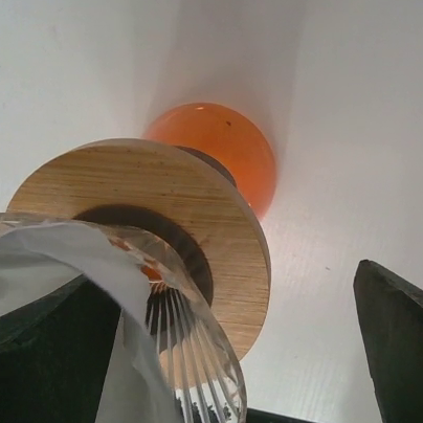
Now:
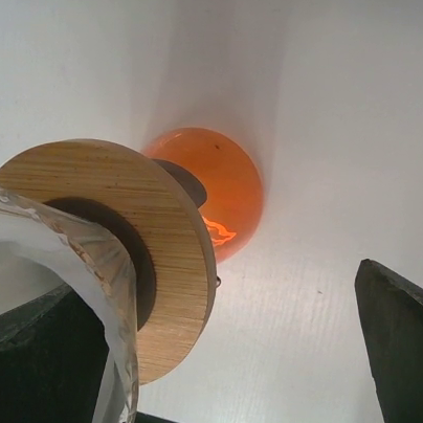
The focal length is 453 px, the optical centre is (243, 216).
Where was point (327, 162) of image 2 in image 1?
[342, 142]
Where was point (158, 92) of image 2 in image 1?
[165, 64]
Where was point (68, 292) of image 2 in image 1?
on the gripper
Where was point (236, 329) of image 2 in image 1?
hidden
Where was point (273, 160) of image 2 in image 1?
[287, 139]
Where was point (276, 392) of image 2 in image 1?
[280, 361]
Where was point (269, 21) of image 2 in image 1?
out of view
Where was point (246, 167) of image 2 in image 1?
[260, 146]
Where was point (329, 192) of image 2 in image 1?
[342, 171]
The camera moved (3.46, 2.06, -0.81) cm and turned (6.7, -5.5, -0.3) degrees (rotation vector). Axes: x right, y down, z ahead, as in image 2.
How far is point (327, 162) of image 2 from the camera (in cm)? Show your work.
Match in image 1: (342, 142)
Lens distortion: small
Corrected for the turn = (342, 142) rotated by (-6.7, 5.5, 0.3) degrees = (387, 195)
Parallax in x = 387 - 327 = 60 px
Pixels from centre = 387 - 243 = 144 px
Depth = (focal length · move right - pixels from centre · move ahead) / parallax = (453 · 3.46 - 144 · (-0.81)) / 60 = (1567.38 - (-116.64)) / 60 = 1684.02 / 60 = 28.1 cm
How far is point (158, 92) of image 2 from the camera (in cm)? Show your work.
Match in image 1: (165, 64)
Lens distortion: small
Corrected for the turn = (165, 64) rotated by (-6.7, 5.5, 0.3) degrees = (212, 122)
Parallax in x = 212 - 158 = 54 px
Pixels from centre = 212 - 243 = -31 px
Depth = (focal length · move right - pixels from centre · move ahead) / parallax = (453 · 3.46 - (-31) · (-0.81)) / 54 = (1567.38 - 25.11) / 54 = 1542.27 / 54 = 28.6 cm
